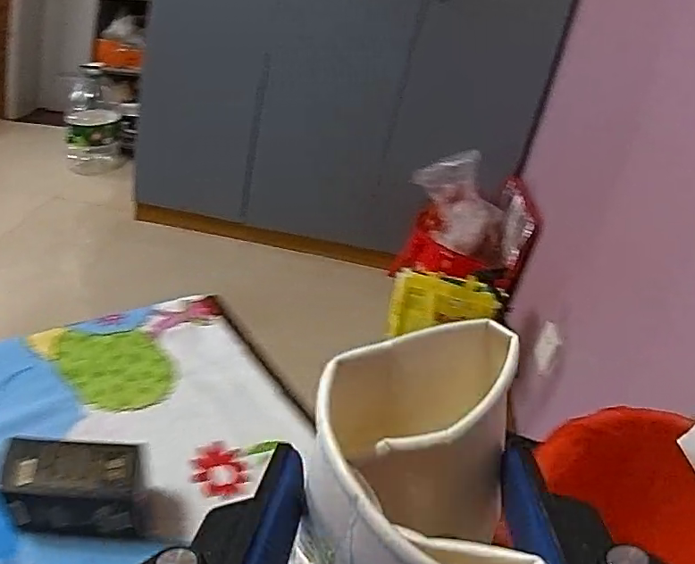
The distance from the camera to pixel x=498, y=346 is 0.4 ft.
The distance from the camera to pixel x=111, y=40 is 6.6 ft.
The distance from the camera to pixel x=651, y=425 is 1.2 ft.
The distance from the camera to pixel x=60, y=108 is 9.1 ft.
